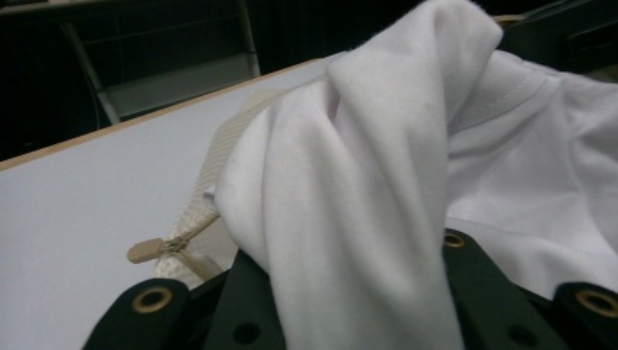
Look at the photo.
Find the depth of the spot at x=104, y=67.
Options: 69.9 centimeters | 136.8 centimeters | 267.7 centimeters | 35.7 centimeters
136.8 centimeters
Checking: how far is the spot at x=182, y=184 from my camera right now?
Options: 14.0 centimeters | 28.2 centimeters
28.2 centimeters
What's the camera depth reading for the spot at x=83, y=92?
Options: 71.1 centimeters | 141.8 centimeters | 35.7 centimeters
141.8 centimeters
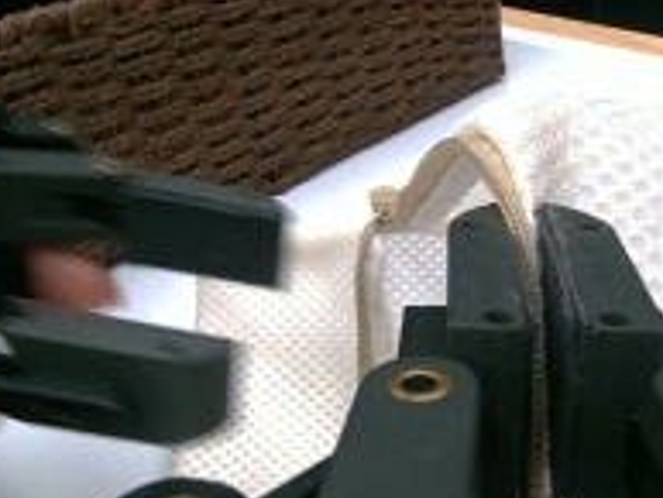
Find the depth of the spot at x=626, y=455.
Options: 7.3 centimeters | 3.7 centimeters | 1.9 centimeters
7.3 centimeters
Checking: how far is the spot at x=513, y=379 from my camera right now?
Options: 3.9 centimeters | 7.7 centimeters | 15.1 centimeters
7.7 centimeters
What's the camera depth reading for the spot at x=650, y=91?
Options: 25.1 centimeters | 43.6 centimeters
43.6 centimeters
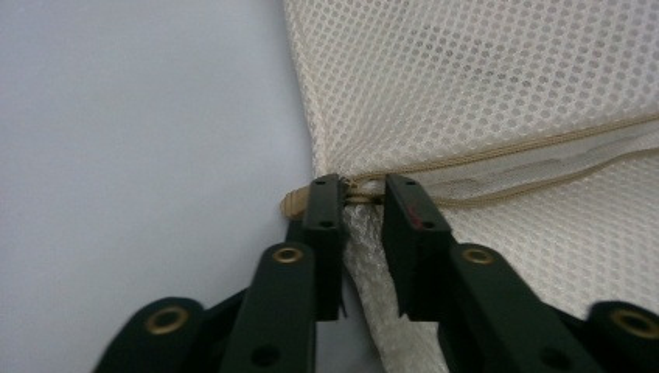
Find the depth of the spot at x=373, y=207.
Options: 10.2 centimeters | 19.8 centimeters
10.2 centimeters
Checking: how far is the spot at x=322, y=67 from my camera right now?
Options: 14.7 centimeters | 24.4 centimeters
14.7 centimeters
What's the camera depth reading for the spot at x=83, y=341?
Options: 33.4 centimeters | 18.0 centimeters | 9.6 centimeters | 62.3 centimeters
9.6 centimeters
